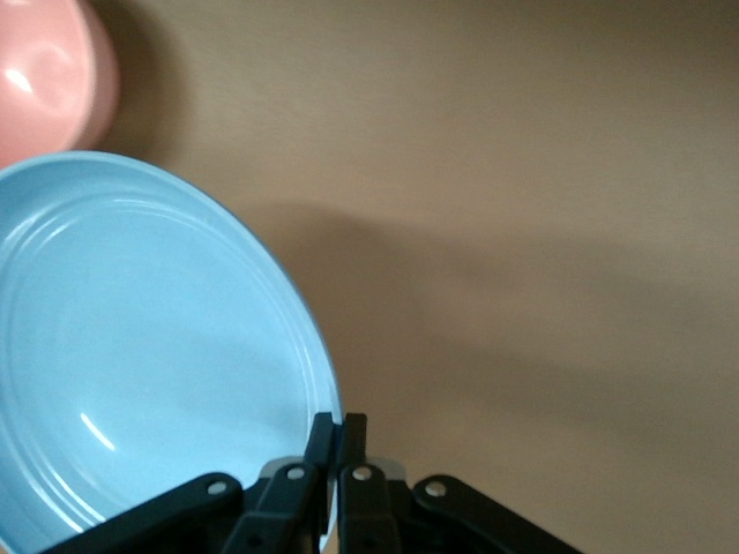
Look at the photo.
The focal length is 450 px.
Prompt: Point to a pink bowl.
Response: [52, 75]

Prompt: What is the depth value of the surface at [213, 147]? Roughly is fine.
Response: Its depth is about 12 inches.

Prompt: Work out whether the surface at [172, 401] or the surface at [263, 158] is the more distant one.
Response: That would be the surface at [263, 158].

